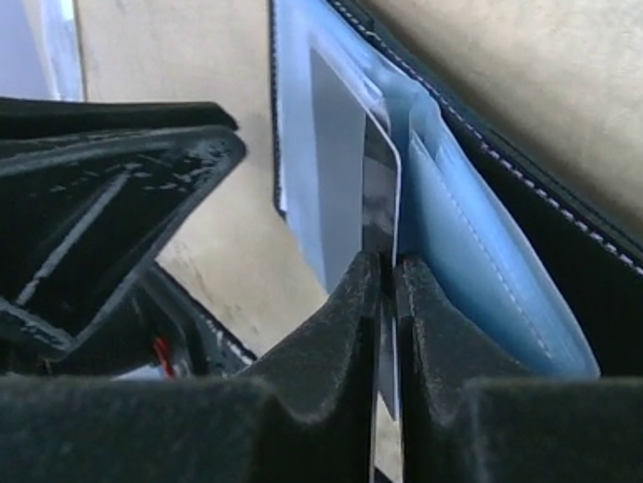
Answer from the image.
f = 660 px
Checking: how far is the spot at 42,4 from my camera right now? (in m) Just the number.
0.496

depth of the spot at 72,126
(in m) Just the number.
0.211

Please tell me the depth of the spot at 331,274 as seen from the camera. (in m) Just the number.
0.196

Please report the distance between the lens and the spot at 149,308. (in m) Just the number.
0.484

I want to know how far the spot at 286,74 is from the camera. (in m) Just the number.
0.181

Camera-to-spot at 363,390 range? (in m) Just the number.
0.084

